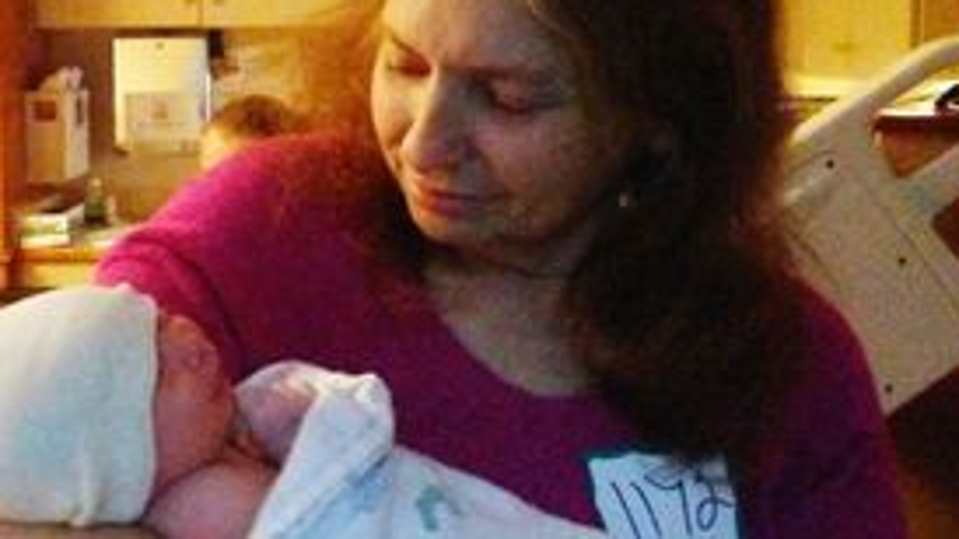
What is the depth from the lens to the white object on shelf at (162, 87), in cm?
366.2
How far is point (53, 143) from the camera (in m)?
3.598
